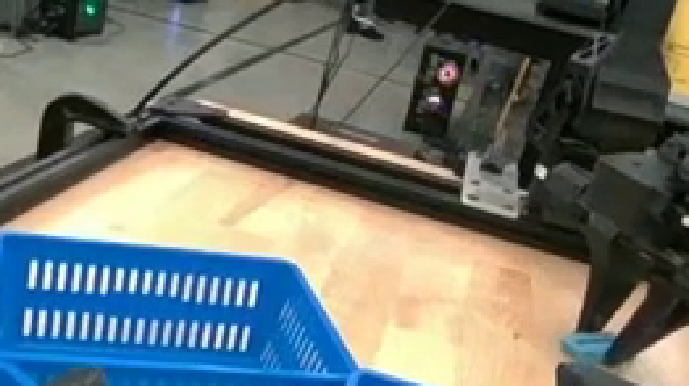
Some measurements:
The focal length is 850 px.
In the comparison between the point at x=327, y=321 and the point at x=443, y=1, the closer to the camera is the point at x=327, y=321.
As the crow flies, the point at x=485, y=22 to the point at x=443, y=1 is 7.8 centimetres.
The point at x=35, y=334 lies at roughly 41.1 centimetres from the camera.
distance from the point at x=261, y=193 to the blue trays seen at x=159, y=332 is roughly 30.2 centimetres
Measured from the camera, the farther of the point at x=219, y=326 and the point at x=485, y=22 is the point at x=485, y=22.
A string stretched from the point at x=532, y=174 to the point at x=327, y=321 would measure 46.5 centimetres.
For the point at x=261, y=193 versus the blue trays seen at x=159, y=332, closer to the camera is the blue trays seen at x=159, y=332.
